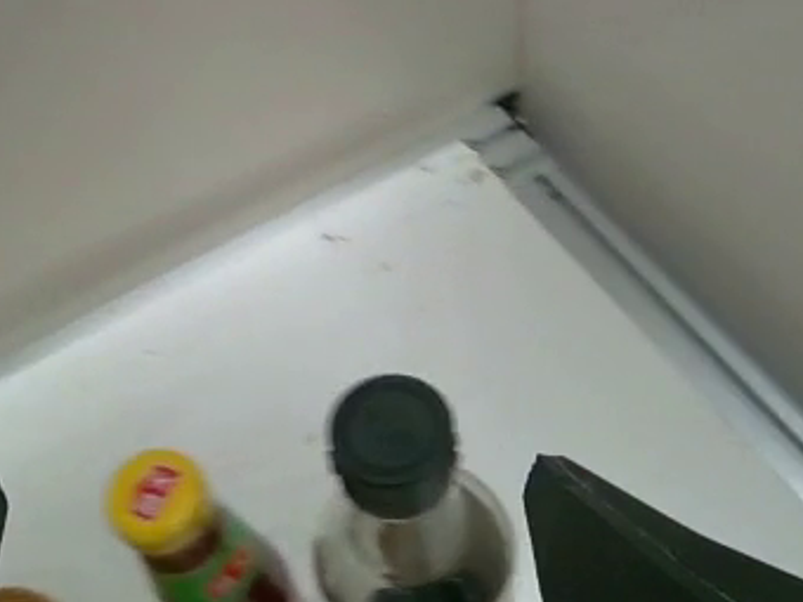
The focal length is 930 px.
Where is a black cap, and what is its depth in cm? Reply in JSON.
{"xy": [393, 440], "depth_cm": 22.1}
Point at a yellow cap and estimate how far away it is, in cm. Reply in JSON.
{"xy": [159, 499], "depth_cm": 29.1}
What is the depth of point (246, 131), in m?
0.555
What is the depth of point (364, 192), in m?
0.603
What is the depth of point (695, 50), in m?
0.459
